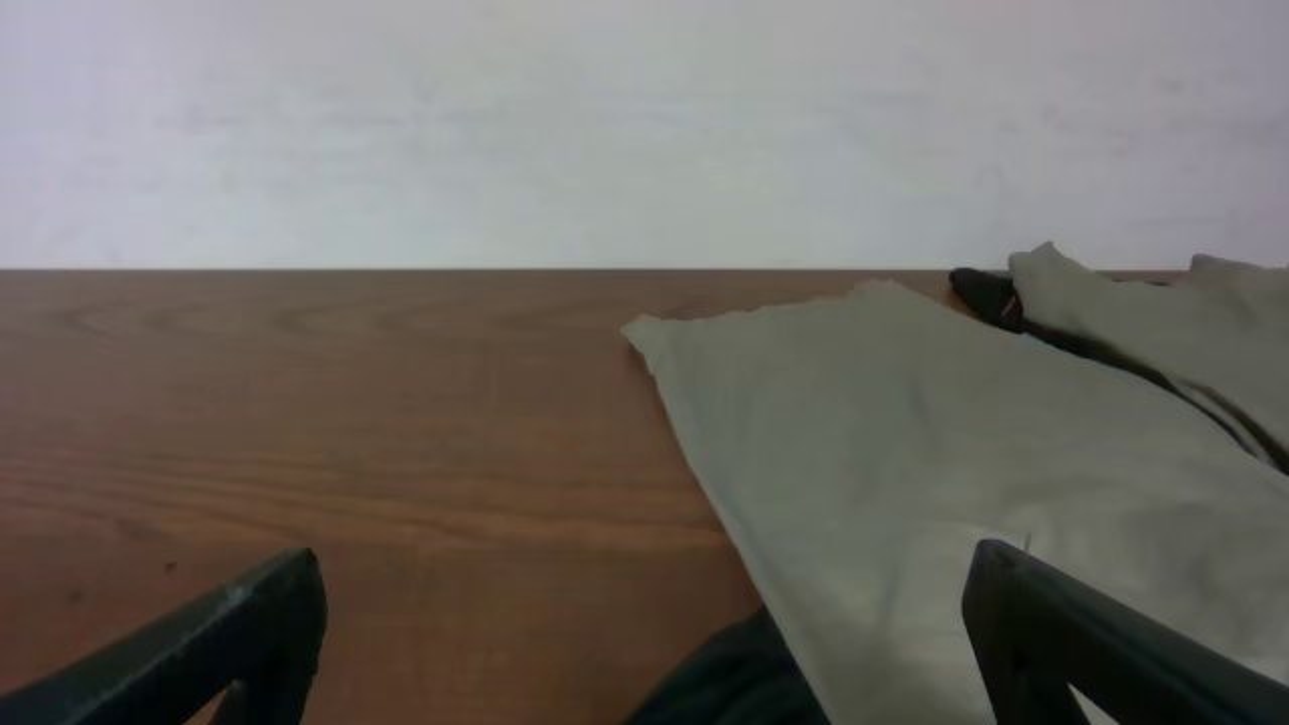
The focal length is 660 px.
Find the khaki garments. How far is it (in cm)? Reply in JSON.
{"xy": [947, 464], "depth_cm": 34.4}
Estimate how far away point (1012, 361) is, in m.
0.422
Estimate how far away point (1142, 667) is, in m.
0.063
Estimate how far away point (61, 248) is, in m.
0.633
